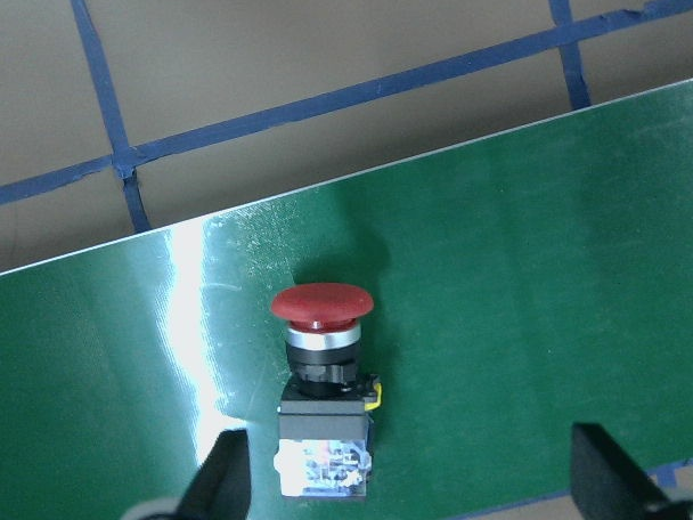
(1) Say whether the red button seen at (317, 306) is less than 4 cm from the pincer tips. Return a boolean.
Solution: false
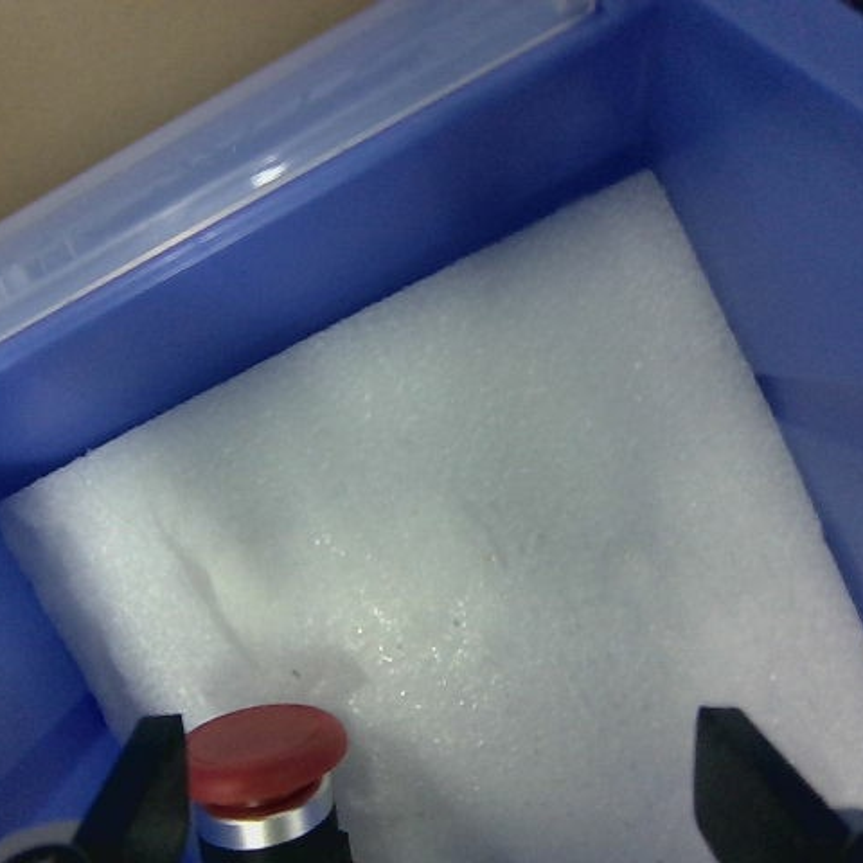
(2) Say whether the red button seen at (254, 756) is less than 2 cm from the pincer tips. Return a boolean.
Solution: false
